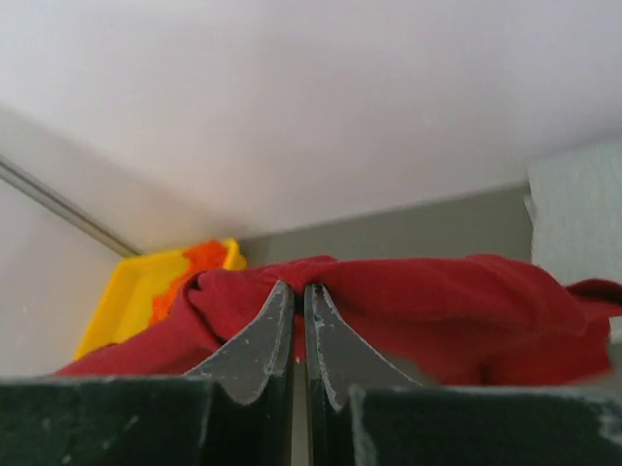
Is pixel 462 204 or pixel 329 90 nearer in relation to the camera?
pixel 329 90

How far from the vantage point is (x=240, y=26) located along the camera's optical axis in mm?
567

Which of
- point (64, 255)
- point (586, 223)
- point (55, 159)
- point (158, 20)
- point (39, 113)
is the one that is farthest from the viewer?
point (64, 255)

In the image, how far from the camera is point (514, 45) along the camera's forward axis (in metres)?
0.521

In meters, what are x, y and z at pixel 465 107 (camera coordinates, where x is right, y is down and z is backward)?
(0.203, -0.165, -0.605)

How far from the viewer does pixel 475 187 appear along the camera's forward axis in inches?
28.68

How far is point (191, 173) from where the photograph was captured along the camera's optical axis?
83.3 centimetres

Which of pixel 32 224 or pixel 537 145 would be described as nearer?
pixel 537 145

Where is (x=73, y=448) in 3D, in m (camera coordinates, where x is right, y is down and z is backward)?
(-0.016, 0.014, -0.031)

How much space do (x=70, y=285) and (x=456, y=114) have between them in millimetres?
852

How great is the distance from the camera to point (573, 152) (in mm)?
560

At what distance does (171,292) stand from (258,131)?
401 millimetres

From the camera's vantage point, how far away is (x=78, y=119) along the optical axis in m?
0.763

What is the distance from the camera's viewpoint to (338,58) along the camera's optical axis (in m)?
0.579

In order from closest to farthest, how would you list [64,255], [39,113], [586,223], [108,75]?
[586,223], [108,75], [39,113], [64,255]

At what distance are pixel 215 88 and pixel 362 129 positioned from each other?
0.218 metres

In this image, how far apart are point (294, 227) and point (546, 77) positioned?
51.1 centimetres

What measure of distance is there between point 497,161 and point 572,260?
22.4 centimetres

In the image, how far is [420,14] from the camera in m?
0.513

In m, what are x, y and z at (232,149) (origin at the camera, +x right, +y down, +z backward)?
(-0.129, -0.136, -0.758)

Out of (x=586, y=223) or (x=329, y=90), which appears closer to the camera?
(x=586, y=223)

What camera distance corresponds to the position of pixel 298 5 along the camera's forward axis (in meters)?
0.530

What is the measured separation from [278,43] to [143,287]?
0.715 m
